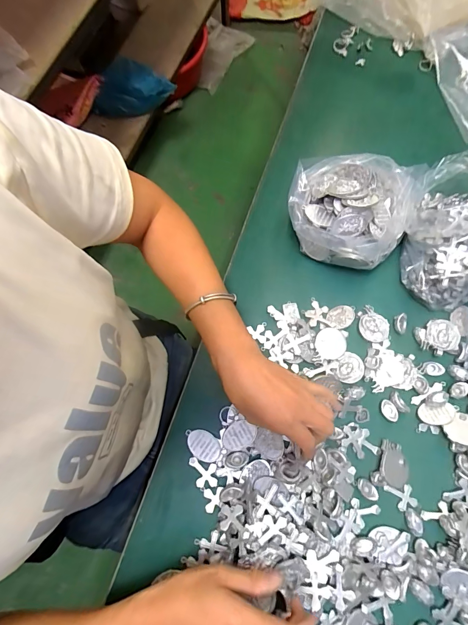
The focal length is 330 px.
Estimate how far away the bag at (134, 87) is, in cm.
110.1
